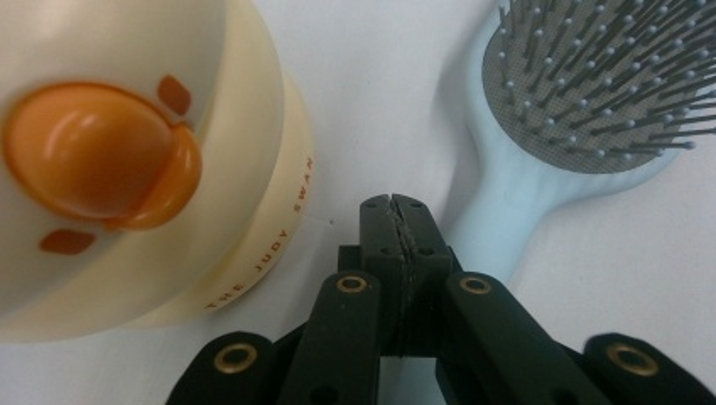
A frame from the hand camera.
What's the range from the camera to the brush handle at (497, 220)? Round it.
11 centimetres

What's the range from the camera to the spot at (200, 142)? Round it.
6 centimetres

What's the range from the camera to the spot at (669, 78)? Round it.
10 centimetres

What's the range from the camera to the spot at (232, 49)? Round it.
7 centimetres

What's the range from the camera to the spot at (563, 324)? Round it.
11 centimetres

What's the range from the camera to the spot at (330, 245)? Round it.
13 centimetres

